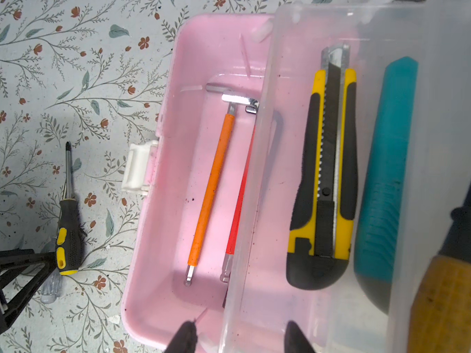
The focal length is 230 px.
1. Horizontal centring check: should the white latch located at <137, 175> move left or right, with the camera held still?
right
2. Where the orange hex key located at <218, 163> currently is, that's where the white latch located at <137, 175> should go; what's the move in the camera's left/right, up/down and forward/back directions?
right: 8.0 cm, then up: 1.4 cm, then forward: 1.7 cm
